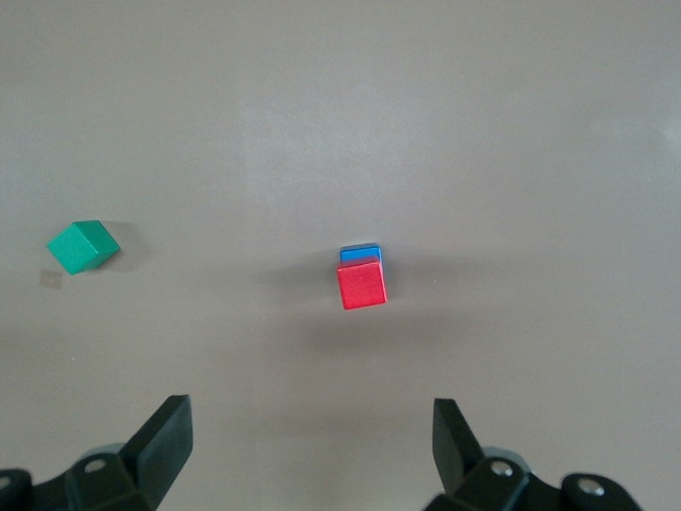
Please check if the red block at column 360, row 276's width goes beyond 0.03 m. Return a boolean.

true

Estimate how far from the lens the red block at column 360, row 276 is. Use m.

0.459 m

